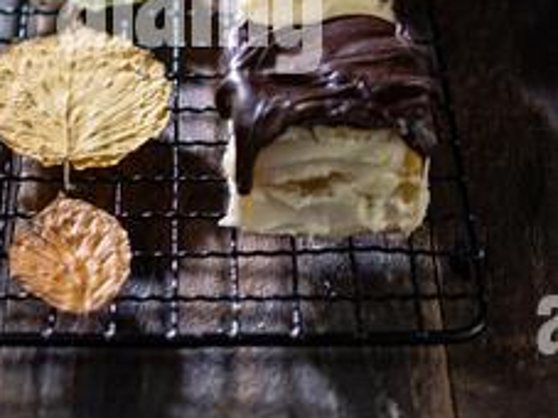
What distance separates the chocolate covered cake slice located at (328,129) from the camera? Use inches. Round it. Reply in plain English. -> From where the picture was taken, the chocolate covered cake slice located at (328,129) is about 25 in away.
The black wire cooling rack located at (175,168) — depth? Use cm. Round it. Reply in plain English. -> In this image, the depth of the black wire cooling rack located at (175,168) is roughly 68 cm.
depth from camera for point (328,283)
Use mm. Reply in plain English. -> Measured from the camera, point (328,283) is 653 mm away.
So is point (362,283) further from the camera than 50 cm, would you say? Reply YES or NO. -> YES
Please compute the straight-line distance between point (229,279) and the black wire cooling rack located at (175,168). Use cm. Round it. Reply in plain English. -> The actual distance between point (229,279) and the black wire cooling rack located at (175,168) is close to 4 cm.
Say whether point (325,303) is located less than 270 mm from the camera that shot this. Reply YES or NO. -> NO
